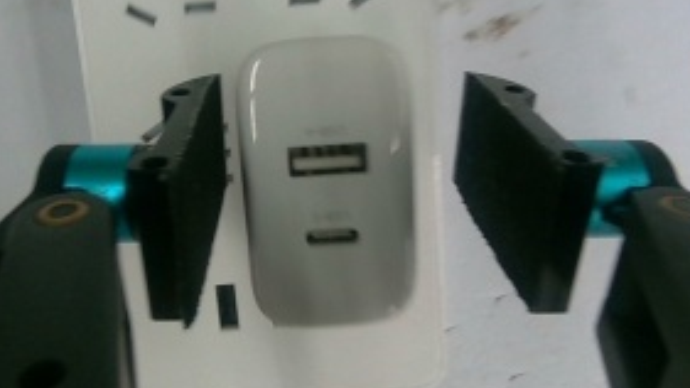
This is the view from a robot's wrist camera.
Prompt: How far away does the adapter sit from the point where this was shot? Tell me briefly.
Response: Depth: 11.8 cm.

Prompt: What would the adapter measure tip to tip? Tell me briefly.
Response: About 6.5 cm, I think.

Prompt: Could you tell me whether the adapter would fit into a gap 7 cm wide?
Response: Yes

